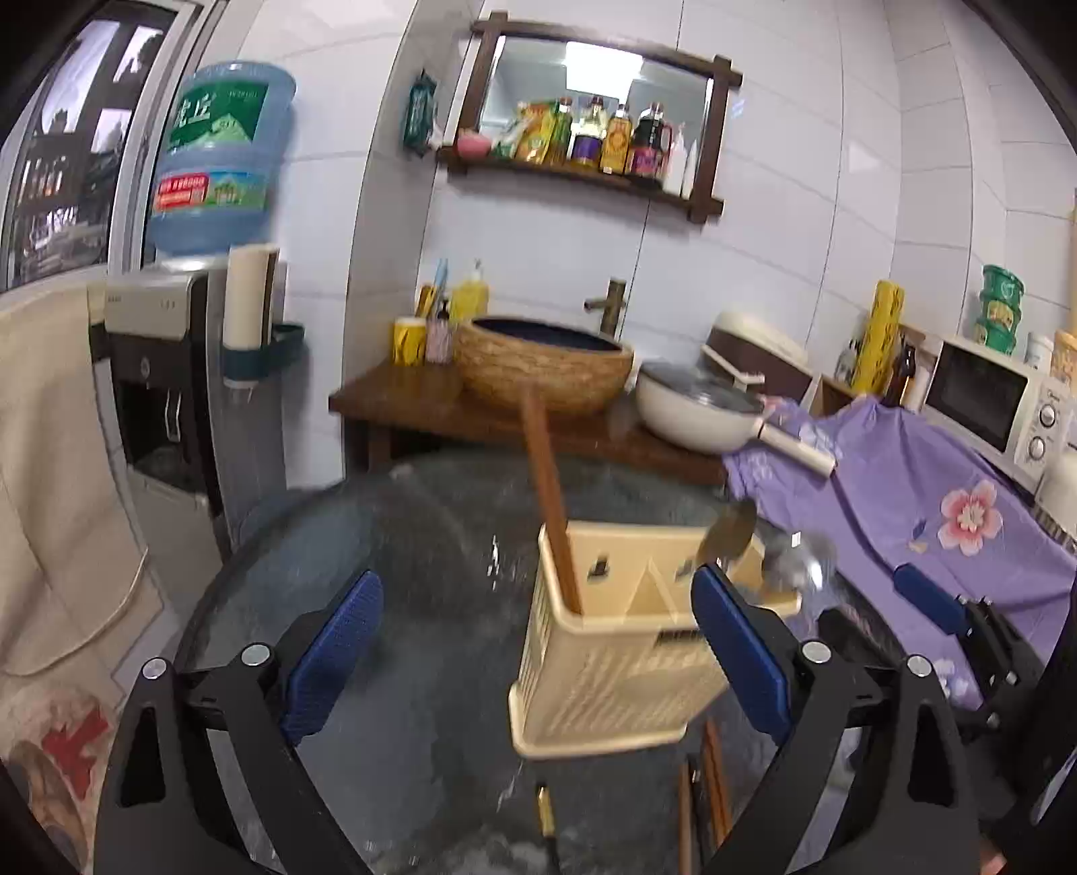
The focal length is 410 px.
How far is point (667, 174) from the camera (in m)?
0.837
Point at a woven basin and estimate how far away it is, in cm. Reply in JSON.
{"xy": [577, 369], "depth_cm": 73.1}
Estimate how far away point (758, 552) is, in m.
0.228
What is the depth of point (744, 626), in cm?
8.0
